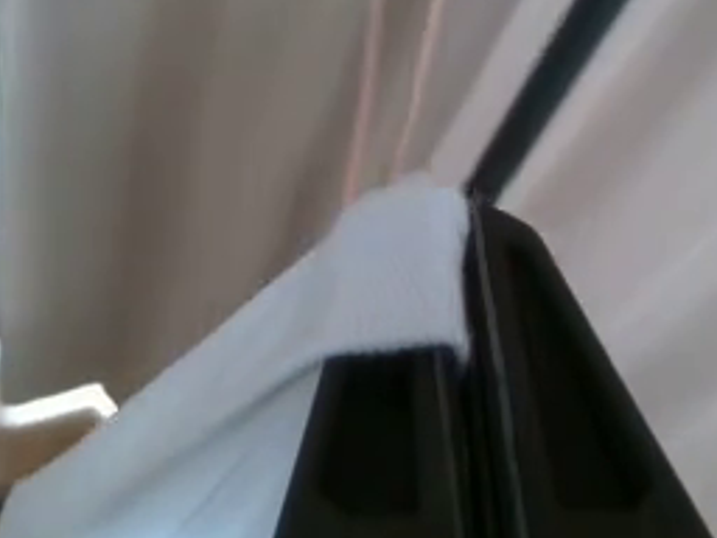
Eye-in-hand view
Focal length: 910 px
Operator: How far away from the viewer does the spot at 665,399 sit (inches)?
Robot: It's roughly 38.9 in from the lens.
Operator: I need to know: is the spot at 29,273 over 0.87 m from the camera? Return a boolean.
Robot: True
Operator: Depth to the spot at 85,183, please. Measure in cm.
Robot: It's about 97.8 cm away.
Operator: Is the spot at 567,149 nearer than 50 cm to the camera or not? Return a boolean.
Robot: False
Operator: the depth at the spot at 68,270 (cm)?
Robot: Depth: 110.1 cm.
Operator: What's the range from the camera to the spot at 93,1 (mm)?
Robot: Approximately 780 mm.
